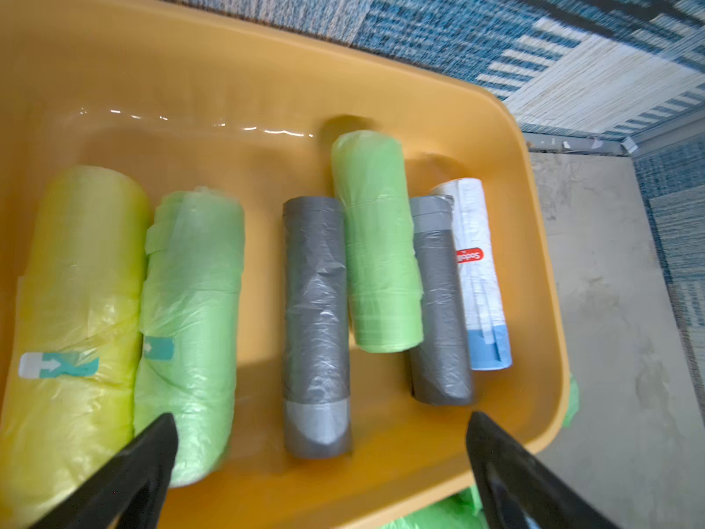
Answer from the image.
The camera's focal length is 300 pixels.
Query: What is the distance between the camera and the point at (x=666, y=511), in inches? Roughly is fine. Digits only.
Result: 15
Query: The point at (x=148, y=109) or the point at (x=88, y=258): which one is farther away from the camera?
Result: point at (x=148, y=109)
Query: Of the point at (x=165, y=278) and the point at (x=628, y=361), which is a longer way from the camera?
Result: point at (x=628, y=361)
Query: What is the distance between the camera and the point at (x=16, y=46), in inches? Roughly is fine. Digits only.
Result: 4
